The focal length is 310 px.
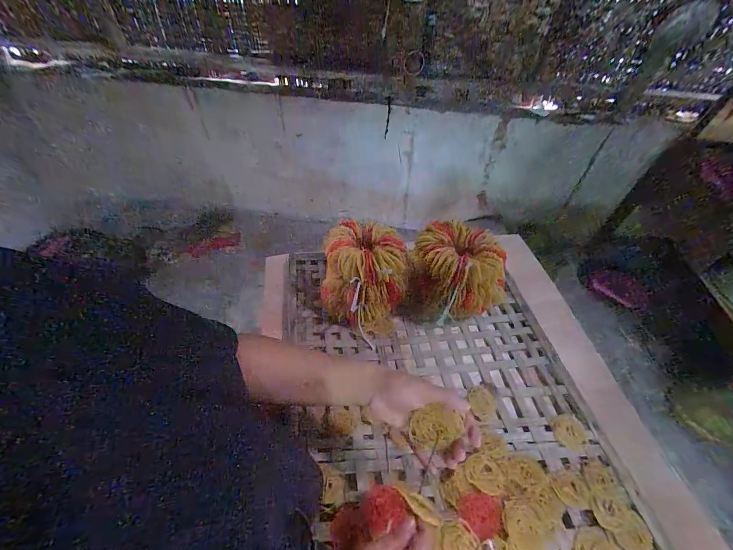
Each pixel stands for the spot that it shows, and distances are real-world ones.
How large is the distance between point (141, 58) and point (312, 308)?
1.322m

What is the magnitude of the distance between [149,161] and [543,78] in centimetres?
186.1

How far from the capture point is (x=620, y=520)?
0.513m

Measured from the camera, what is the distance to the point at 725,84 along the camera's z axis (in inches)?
47.25

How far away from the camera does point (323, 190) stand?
185.9cm

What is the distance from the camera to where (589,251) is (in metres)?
1.665

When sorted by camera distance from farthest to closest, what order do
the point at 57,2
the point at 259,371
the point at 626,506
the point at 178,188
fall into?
1. the point at 178,188
2. the point at 57,2
3. the point at 626,506
4. the point at 259,371

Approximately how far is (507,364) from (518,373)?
0.090 feet

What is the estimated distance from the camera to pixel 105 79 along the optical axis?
4.412 feet

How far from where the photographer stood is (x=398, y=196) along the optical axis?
72.20 inches

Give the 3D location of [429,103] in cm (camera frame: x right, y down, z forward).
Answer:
(29.0, -78.8, 144.4)

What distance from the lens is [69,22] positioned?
1120 mm

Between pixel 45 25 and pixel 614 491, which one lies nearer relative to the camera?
pixel 614 491

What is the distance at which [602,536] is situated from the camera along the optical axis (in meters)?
0.500

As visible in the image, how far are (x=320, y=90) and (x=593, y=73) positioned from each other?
3.714 feet

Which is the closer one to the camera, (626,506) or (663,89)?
(626,506)

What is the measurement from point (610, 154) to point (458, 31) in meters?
0.900

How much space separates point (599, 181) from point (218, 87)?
184.0cm

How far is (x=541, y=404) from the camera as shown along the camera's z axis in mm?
637

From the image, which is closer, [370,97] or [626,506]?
[626,506]

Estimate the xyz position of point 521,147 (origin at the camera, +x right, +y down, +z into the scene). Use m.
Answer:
(0.735, -0.604, 1.490)

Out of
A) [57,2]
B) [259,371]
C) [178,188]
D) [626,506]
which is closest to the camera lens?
[259,371]

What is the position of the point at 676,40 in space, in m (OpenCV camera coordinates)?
(1.091, -0.825, 1.104)
